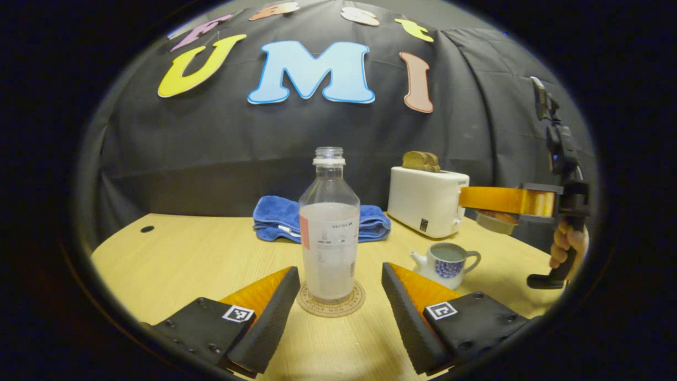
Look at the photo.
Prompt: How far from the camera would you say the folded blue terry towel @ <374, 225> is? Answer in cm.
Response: 40.1cm.

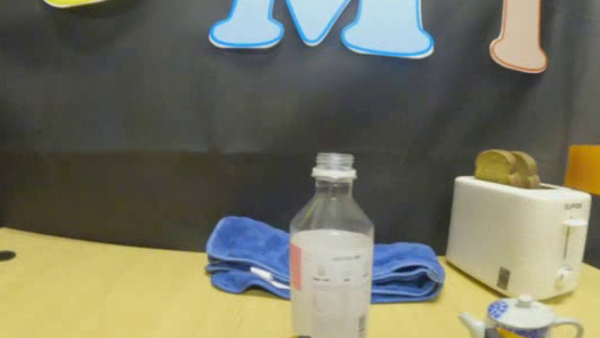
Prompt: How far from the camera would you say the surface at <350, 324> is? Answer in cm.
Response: 25.1cm.

